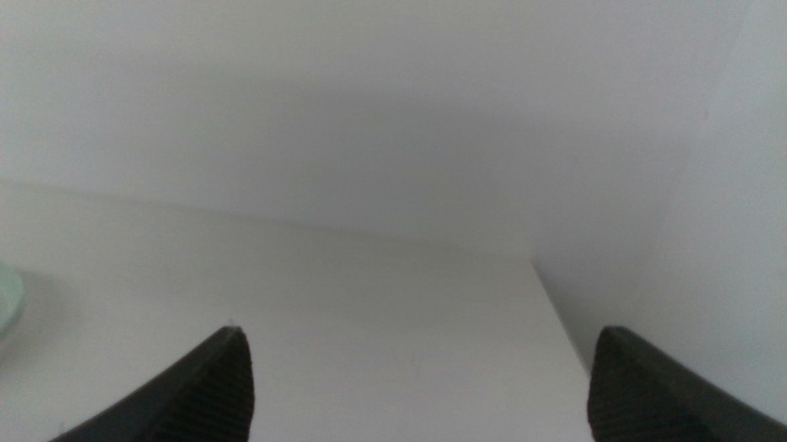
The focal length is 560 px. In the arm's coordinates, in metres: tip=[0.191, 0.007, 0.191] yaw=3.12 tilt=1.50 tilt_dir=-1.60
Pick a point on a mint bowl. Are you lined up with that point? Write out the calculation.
Mint bowl: pixel (7, 307)
Where the gripper would land if lowered straight down: below the picture
Error right in the picture ≈ -0.253 m
Error up in the picture ≈ 0.246 m
Picture right, in the arm's axes = (cos(yaw), sin(yaw)) = (cos(3.12), sin(3.12)) = (-1.000, 0.022)
Picture up, in the arm's axes = (-sin(yaw), cos(yaw)) = (-0.022, -1.000)
Move = error right × picture right + error up × picture up = -0.253 × (-1.000, 0.022) + 0.246 × (-0.022, -1.000) = (0.248, -0.252) m
Goal = tip + move = (0.191, 0.007) + (0.248, -0.252) = (0.439, -0.245) m
Length of the move = √(0.248² + (-0.252)²) = 0.354 m
Lined up (within 0.02 m)? 0.354 ≥ 0.02, so no
